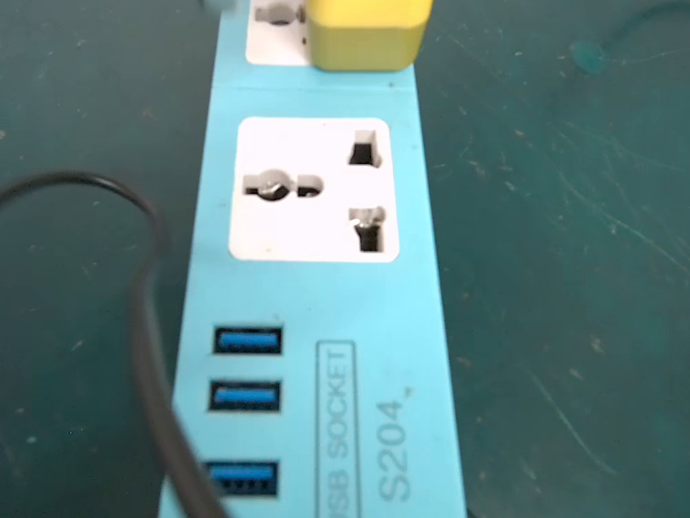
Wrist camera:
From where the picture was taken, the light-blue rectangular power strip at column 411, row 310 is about 8.2 centimeters away.
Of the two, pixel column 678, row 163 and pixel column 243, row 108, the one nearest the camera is pixel column 243, row 108.
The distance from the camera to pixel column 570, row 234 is 12.8 centimeters.
